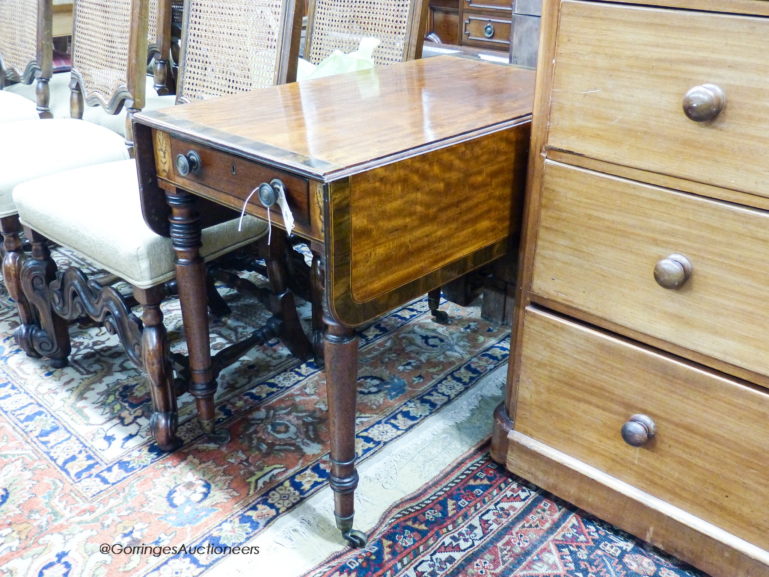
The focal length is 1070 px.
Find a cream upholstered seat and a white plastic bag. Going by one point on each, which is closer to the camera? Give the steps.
Cream upholstered seat: pixel (115, 223), depth ~ 257.3 cm
White plastic bag: pixel (340, 61), depth ~ 299.6 cm
Compare the depths: 257.3 < 299.6
Closer: cream upholstered seat
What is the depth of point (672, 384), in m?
2.227
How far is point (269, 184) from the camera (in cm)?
216.0
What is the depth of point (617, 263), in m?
2.219
